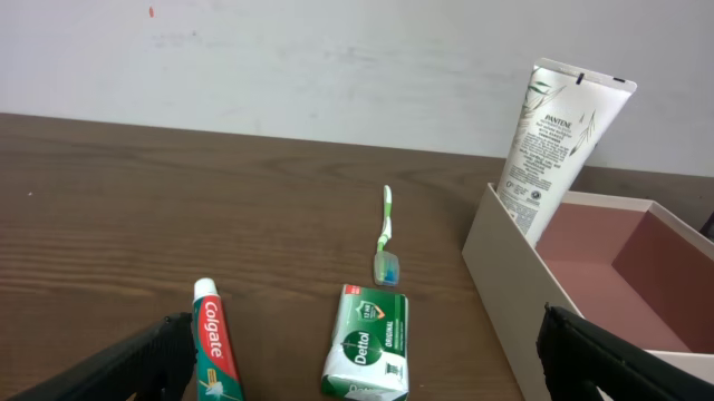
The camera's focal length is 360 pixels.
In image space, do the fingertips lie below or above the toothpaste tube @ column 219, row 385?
above
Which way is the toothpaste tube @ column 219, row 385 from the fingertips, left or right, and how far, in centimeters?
left by 8.9
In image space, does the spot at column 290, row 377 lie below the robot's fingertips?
yes
